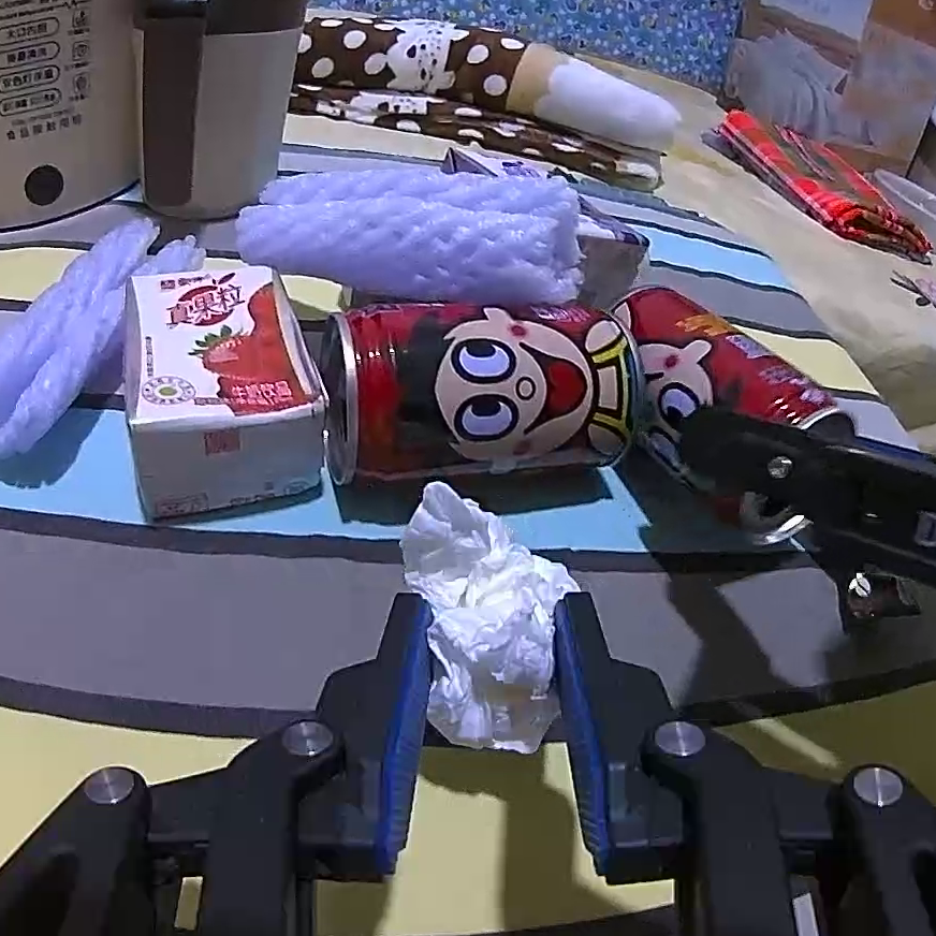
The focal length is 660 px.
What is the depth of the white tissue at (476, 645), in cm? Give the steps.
Actual size ~ 4.5 cm
Edges: (459, 744), (498, 518)
Size in the image = sqrt((498 - 459)**2 + (744 - 518)**2) = 229 px
Distance from the camera = focal length * actual size / size in the image = 660 * 4.5 / 229 = 13.0 cm
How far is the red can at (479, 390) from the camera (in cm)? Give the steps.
Actual size ~ 4.5 cm
Edges: (474, 305), (485, 471)
Size in the image = sqrt((485 - 474)**2 + (471 - 305)**2) = 166 px
Distance from the camera = focal length * actual size / size in the image = 660 * 4.5 / 166 = 17.9 cm
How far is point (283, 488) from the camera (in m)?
0.17
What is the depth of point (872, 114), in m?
1.04
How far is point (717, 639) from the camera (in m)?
0.18
